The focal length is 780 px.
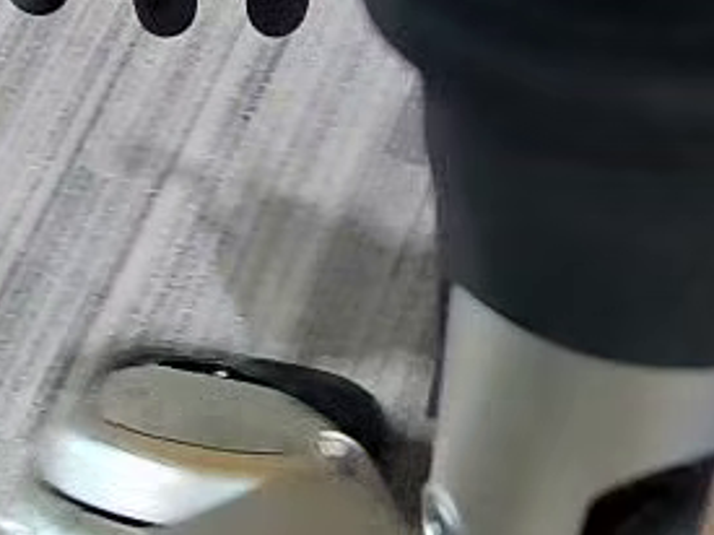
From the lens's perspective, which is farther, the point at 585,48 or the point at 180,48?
the point at 180,48

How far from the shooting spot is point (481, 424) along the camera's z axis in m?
0.09

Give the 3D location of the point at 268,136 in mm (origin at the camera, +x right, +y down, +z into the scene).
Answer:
(-63, -93, 543)

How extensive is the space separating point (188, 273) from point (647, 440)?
46.2 centimetres

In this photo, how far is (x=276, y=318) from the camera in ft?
1.70

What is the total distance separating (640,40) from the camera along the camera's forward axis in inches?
2.09

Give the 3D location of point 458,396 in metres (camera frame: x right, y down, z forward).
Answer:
(0.011, 0.014, 0.087)

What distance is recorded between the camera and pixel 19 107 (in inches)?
20.96

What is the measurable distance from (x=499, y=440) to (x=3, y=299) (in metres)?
0.49

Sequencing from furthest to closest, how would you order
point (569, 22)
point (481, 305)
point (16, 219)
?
point (16, 219) > point (481, 305) > point (569, 22)

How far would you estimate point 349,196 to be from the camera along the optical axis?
0.54 m

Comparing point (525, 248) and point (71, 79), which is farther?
point (71, 79)

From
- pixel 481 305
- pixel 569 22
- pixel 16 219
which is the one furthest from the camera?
pixel 16 219

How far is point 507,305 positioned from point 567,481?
0.83 inches

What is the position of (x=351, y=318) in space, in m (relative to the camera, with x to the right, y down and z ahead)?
(-0.004, 0.032, 0.522)

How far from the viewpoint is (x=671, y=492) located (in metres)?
0.08

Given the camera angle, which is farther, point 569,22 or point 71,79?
point 71,79

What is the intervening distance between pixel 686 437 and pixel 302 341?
44.3cm

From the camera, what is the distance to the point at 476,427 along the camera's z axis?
87 millimetres

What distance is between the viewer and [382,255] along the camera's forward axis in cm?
53.3

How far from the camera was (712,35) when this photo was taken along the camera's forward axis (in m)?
0.05

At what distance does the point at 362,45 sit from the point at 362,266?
0.538ft

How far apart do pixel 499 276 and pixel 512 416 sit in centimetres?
1.7
